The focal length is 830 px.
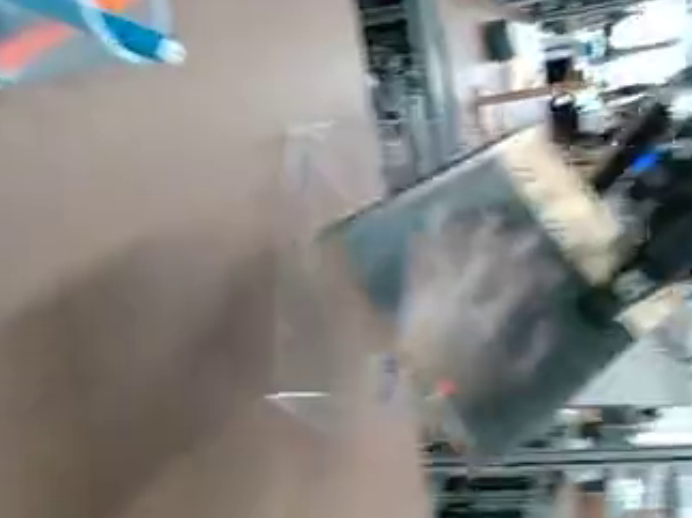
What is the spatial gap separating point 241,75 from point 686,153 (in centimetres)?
44.8

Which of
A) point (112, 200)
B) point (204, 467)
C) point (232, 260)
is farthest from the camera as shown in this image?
point (232, 260)

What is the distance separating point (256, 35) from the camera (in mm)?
881

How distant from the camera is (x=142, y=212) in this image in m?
0.65

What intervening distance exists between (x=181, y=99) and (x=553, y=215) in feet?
1.11

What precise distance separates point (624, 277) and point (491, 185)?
0.346 feet

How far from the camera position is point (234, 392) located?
75.3 cm

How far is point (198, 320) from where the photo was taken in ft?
2.31

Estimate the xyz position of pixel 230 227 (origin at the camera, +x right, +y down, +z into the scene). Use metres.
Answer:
(-0.108, -0.028, 0.781)

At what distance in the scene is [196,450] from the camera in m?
0.68

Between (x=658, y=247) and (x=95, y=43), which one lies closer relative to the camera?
(x=95, y=43)

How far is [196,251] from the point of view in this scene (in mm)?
715

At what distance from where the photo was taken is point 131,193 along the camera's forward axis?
0.63 metres

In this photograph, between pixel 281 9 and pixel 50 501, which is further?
pixel 281 9

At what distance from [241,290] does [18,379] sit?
312 millimetres

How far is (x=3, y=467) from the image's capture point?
1.548 ft

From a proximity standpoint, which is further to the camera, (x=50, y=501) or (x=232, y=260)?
(x=232, y=260)

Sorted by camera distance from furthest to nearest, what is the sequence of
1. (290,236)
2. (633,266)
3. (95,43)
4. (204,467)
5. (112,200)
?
1. (290,236)
2. (204,467)
3. (112,200)
4. (633,266)
5. (95,43)

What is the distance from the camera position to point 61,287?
1.780 feet

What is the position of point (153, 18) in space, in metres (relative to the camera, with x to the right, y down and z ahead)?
(-0.118, -0.146, 0.517)

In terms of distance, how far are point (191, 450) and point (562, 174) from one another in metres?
0.36

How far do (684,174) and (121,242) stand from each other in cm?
39.1

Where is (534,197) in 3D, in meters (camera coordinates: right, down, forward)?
(0.126, -0.040, 0.566)
